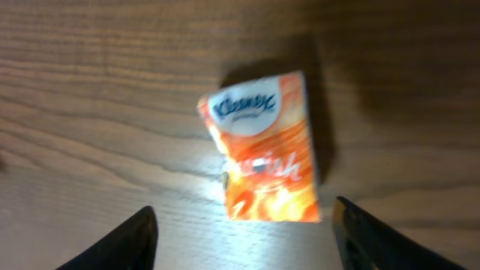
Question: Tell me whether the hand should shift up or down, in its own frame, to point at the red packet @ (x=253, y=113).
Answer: up

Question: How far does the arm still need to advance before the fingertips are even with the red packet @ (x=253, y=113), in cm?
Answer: 3.6 cm

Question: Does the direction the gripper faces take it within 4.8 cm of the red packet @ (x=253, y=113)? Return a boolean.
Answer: true

